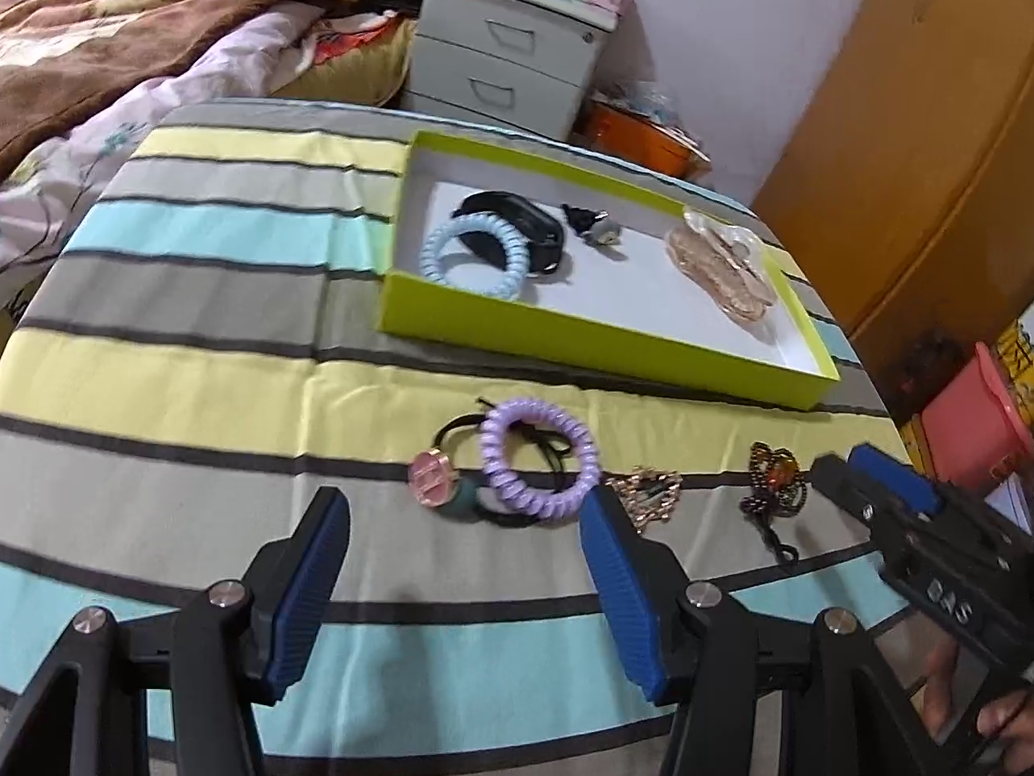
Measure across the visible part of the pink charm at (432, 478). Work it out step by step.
Physical size ~ 2.0 cm
Opposite edges: (417, 455), (448, 502)
Apparent size = sqrt((448 - 417)**2 + (502 - 455)**2) = 56 px
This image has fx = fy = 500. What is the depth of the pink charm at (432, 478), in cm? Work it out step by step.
Depth = focal length * physical size / apparent size = 500 * 2.0 / 56 = 17.9 cm
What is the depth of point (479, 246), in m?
0.262
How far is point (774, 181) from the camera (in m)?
1.168
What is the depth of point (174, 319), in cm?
19.1
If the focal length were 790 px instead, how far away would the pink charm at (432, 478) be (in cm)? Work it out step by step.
Depth = focal length * physical size / apparent size = 790 * 2.0 / 56 = 28.2 cm
